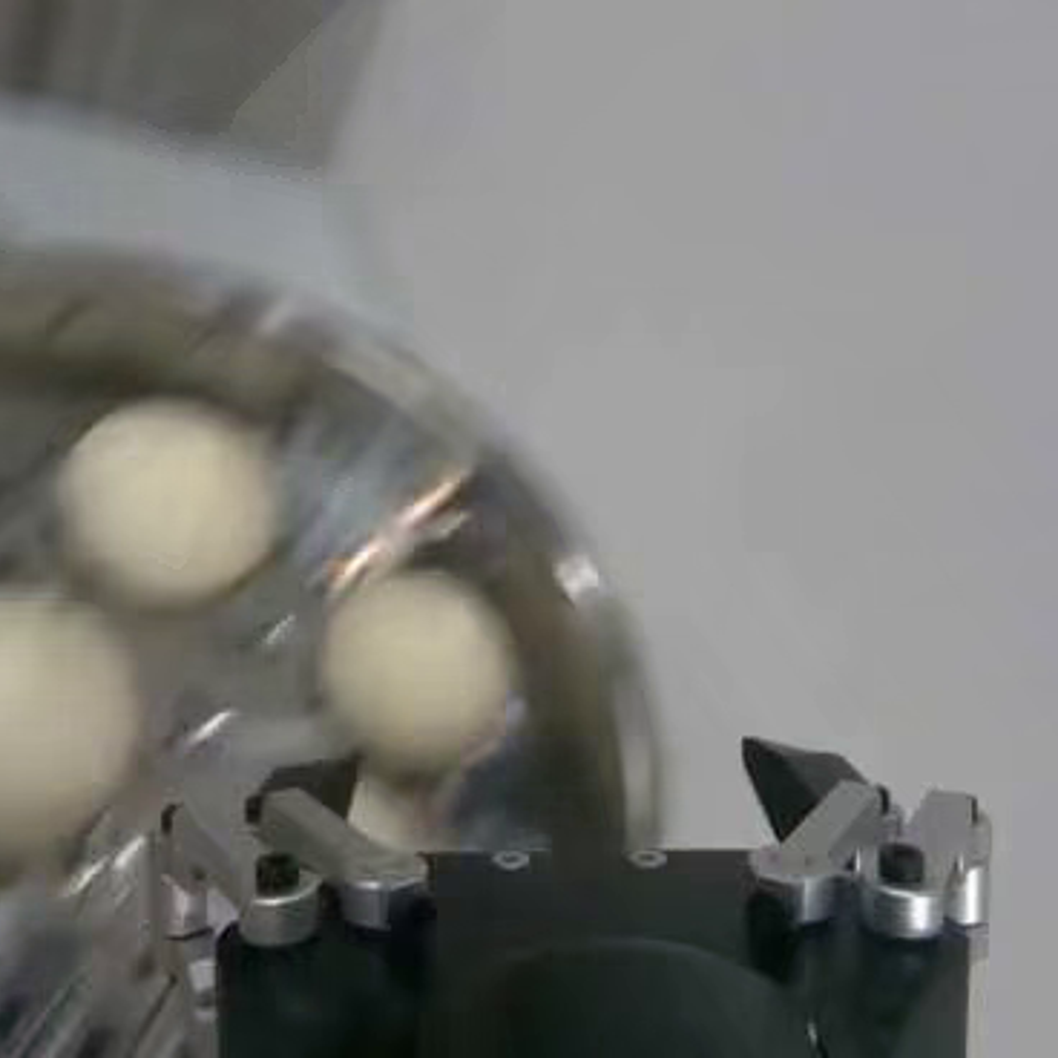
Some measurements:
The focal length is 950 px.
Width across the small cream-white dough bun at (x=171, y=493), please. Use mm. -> 75 millimetres
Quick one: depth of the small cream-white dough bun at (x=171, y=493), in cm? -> 32.3 centimetres
